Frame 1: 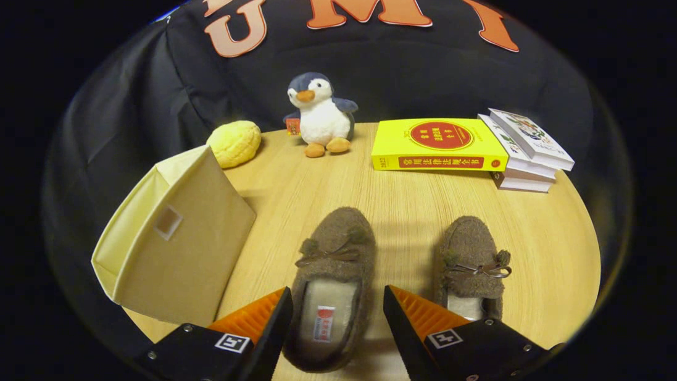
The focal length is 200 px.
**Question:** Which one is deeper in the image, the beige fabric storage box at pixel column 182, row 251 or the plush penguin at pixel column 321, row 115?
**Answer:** My answer is the plush penguin.

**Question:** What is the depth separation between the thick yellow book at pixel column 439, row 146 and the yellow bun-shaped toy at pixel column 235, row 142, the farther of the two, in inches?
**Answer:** I'd say 4.9 in.

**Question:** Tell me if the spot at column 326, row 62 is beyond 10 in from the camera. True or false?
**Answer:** True

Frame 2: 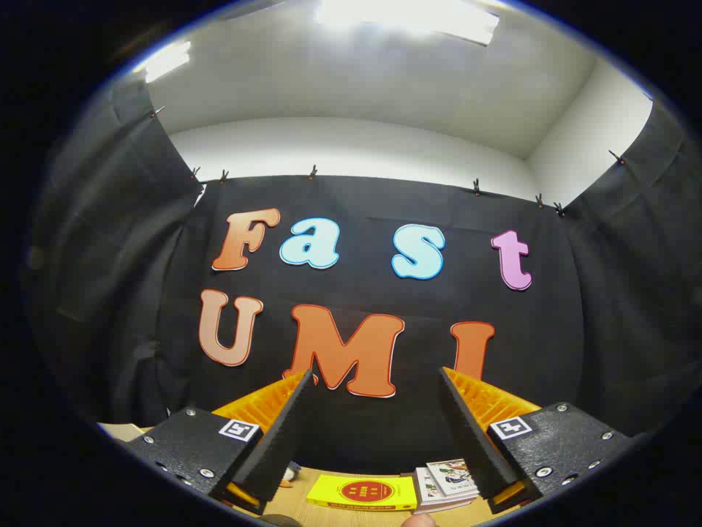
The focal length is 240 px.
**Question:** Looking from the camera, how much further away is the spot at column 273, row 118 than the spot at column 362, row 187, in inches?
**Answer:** About 48.1 in further away.

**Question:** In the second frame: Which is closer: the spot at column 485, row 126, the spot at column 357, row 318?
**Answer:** Closer: the spot at column 357, row 318

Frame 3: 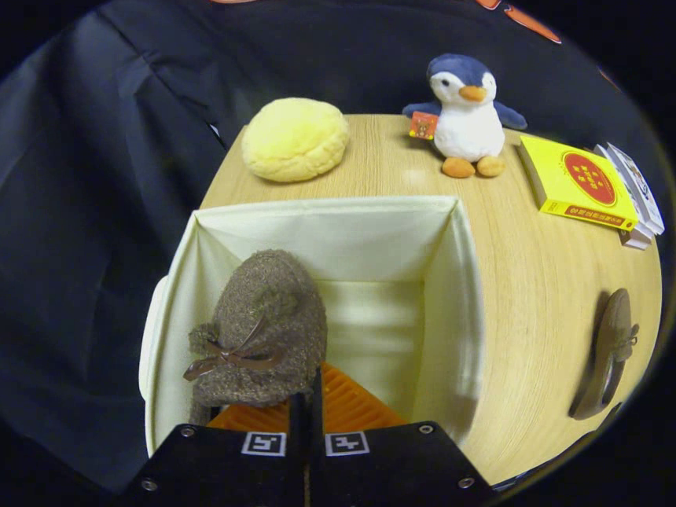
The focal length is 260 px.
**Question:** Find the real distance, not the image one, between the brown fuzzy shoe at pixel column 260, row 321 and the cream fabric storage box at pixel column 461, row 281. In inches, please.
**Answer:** Around 4.6 in, point to point.

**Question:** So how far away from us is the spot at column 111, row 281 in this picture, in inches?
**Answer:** The depth is 18.8 in.

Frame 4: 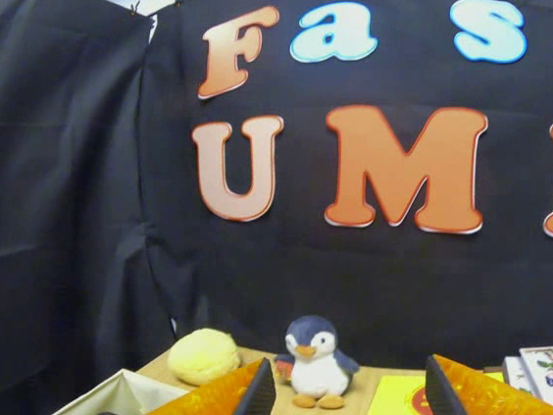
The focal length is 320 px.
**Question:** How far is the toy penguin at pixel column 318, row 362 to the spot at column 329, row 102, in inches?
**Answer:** approx 26.6 in

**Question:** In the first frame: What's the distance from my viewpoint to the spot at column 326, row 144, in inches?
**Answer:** It's about 18.3 in away.

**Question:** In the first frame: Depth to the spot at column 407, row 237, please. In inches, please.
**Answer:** Depth: 10.7 in.

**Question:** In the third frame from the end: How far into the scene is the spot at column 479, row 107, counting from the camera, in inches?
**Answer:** It's 66.4 in away.

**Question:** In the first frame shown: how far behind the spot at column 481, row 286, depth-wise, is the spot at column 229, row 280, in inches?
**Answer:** 4.9 in.

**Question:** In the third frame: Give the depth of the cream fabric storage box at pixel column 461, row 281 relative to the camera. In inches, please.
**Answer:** The camera is 5.5 in from the cream fabric storage box at pixel column 461, row 281.

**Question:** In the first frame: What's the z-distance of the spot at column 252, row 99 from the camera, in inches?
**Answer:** Approximately 28.0 in.

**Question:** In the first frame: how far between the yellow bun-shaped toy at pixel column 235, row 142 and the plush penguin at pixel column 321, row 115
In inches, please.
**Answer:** Just about 9.3 in.

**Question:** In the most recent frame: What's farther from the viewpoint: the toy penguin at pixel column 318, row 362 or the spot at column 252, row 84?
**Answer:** The spot at column 252, row 84, by depth.

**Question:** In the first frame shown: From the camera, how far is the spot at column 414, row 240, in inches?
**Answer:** 10.4 in from the camera.

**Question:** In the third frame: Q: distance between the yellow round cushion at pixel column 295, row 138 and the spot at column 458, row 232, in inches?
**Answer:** Estimated: 10.2 in.

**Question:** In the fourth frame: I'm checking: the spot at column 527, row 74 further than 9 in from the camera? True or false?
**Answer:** True

